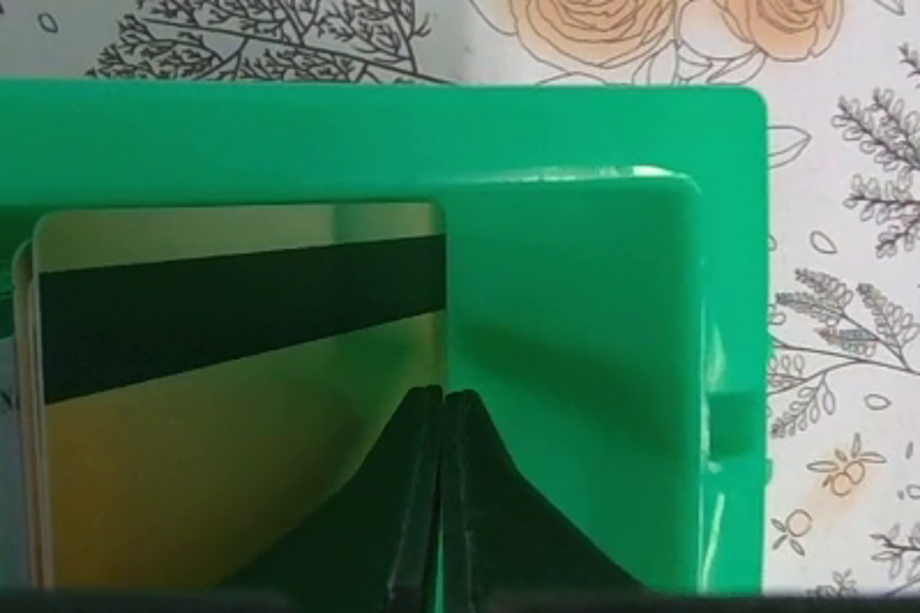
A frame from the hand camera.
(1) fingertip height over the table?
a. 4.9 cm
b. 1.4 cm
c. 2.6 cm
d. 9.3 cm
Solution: c
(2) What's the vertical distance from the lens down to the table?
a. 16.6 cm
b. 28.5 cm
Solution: a
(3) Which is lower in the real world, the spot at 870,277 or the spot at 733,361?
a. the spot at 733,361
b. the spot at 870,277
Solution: b
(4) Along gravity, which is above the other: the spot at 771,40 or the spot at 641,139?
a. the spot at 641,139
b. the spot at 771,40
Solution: a
